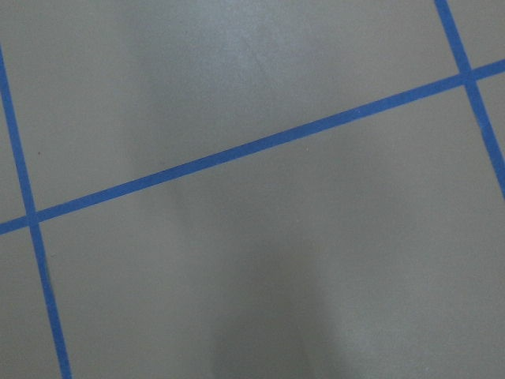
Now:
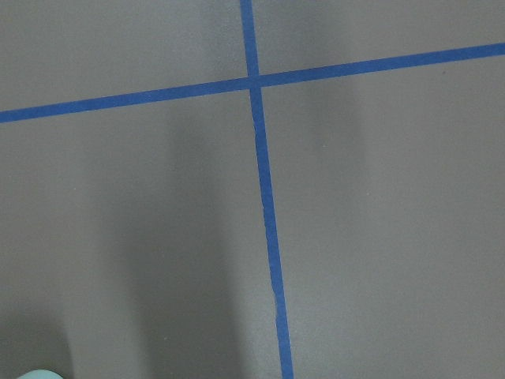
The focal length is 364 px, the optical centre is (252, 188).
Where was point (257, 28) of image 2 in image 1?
[455, 25]
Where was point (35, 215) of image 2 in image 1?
[257, 255]
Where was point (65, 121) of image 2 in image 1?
[273, 155]
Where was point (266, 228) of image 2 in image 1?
out of view
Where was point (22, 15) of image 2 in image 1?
[211, 60]
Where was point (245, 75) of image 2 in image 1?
[453, 73]
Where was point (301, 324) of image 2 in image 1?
out of view
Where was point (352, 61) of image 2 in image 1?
out of view
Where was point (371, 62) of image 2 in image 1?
out of view
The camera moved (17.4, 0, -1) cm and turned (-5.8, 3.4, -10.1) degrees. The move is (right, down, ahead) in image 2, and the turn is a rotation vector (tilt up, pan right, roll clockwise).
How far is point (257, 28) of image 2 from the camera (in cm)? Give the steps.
Match in image 1: (455, 25)
Lens distortion: small
With the camera's turn undone = (455, 25) rotated by (5.8, -3.4, 10.1) degrees = (465, 23)
Disparity in x = 465 − 257 = 208 px
Pixels from centre = 465 − 252 = 213 px
Depth = (focal length × move right − pixels from centre × move ahead) / disparity = (364 × 17.4 − 213 × (-1)) / 208 = (6333.6 − (-213)) / 208 = 6546.6 / 208 = 31.5 cm
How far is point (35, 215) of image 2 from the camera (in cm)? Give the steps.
Match in image 1: (257, 255)
Lens distortion: small
With the camera's turn undone = (257, 255) rotated by (5.8, -3.4, 10.1) degrees = (227, 216)
Disparity in x = 227 − 35 = 192 px
Pixels from centre = 227 − 252 = -25 px
Depth = (focal length × move right − pixels from centre × move ahead) / disparity = (364 × 17.4 − (-25) × (-1)) / 192 = (6333.6 − 25) / 192 = 6308.6 / 192 = 32.9 cm
